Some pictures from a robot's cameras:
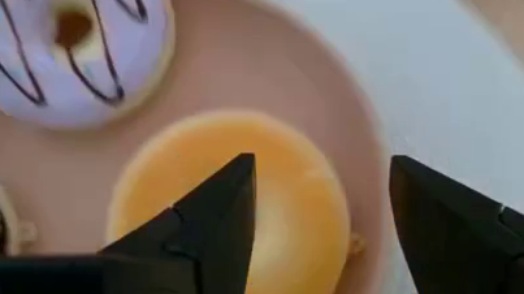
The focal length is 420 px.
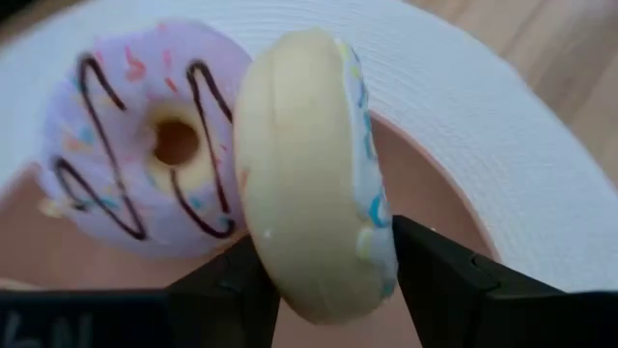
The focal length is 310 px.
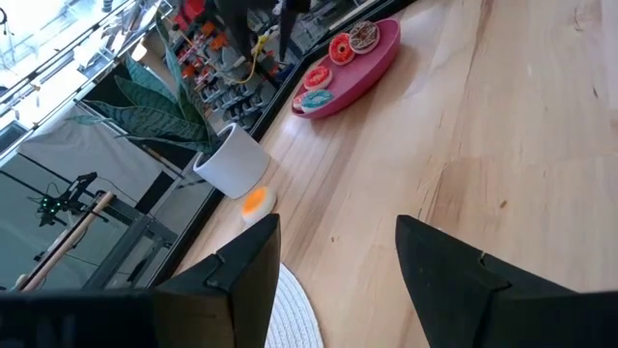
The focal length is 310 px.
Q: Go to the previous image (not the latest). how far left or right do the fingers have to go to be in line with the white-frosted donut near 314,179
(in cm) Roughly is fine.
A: Left 1 centimetre.
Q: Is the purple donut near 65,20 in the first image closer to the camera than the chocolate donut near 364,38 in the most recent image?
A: Yes.
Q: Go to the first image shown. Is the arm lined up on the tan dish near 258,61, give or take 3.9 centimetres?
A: Yes.
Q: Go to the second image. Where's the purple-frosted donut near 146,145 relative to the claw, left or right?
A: Left.
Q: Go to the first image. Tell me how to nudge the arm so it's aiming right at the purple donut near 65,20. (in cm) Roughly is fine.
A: Left 10 centimetres; up 3 centimetres.
